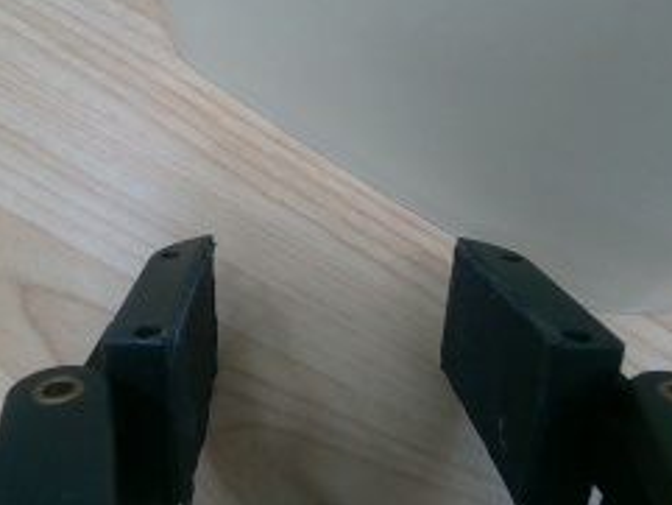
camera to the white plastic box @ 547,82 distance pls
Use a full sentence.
From the viewpoint of this photo, the white plastic box @ 547,82 is 0.092 m away.
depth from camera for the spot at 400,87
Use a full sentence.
The z-distance from the camera to the spot at 400,87 is 0.109 m.
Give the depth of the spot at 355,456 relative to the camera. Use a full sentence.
The camera sees the spot at 355,456 at a depth of 0.102 m.
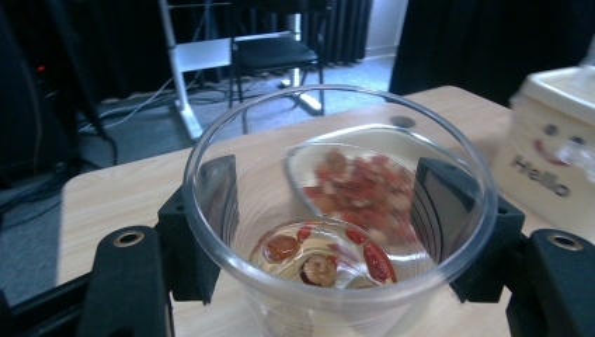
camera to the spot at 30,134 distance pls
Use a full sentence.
From the viewpoint of this photo, the spot at 30,134 is 1.109 m away.
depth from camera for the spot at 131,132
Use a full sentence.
The z-distance from the camera to the spot at 131,132 is 1.653 m.
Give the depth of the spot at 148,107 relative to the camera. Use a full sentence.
The camera sees the spot at 148,107 at a depth of 1.879 m.
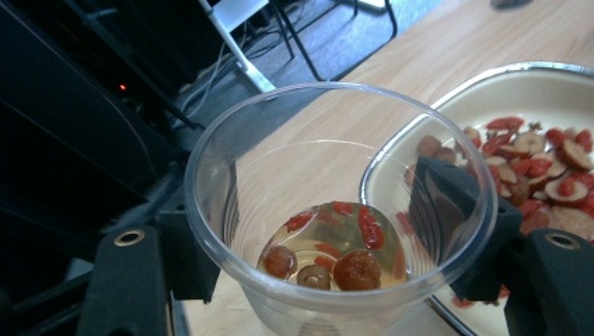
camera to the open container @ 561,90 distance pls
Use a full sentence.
From the viewpoint of this photo, the open container @ 561,90 is 0.165 m away.
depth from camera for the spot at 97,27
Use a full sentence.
The z-distance from the camera to the spot at 97,27 is 1.098 m.
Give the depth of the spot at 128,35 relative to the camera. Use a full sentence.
The camera sees the spot at 128,35 at a depth of 1.668 m.
